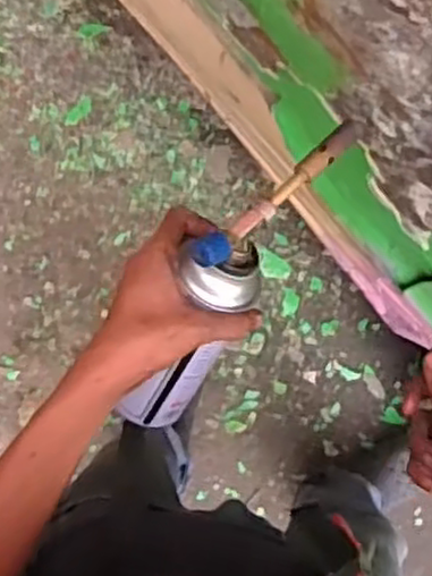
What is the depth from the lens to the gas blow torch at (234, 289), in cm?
57.3
